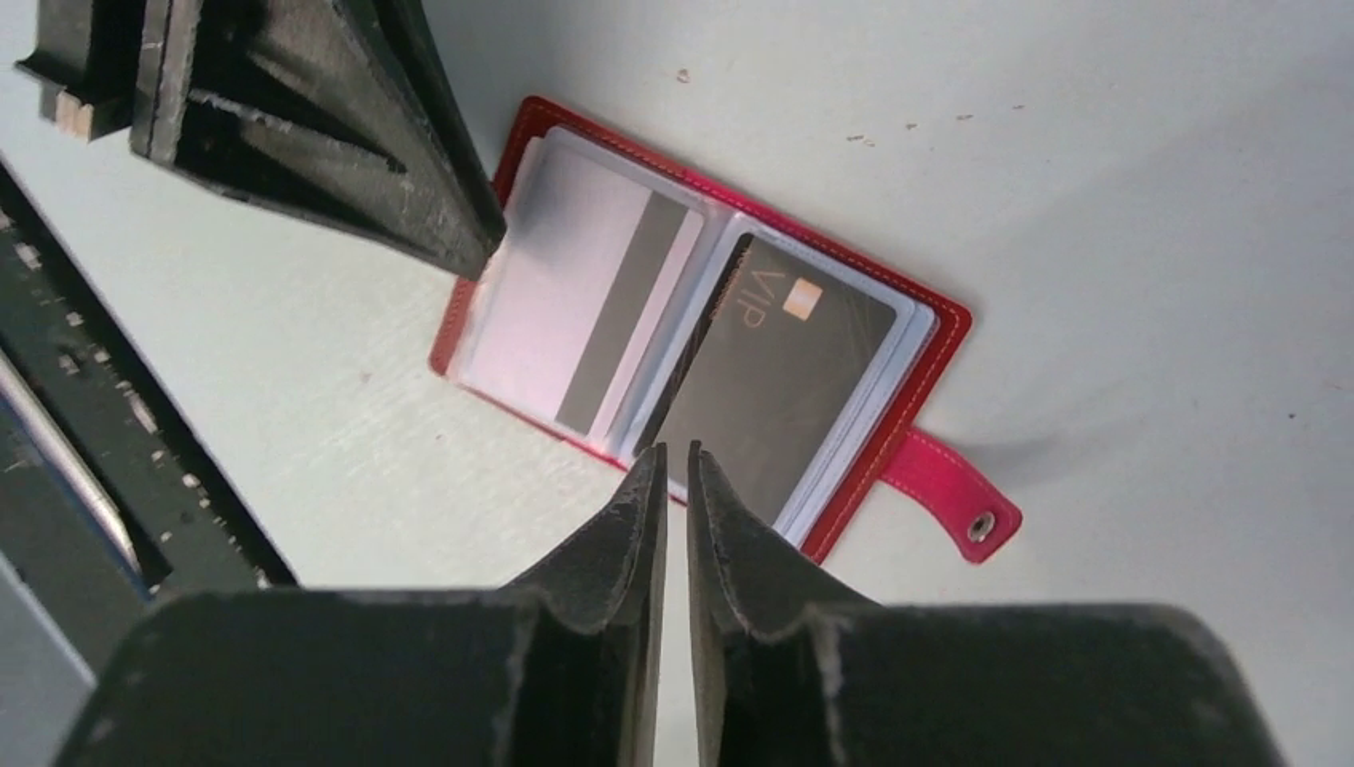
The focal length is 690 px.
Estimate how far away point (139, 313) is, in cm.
27.8
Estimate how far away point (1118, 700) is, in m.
0.031
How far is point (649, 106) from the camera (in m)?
0.218
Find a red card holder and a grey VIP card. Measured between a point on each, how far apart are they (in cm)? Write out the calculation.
Red card holder: at (904, 462), depth ≈ 22.7 cm
Grey VIP card: at (792, 328), depth ≈ 21.4 cm
Offset in the image plane ≈ 5.8 cm
Depth offset = 22.7 - 21.4 = 1.3 cm
Straight-line distance = √(offset in the image plane² + depth offset²) = √(5.8² + 1.3²) = 5.9 cm
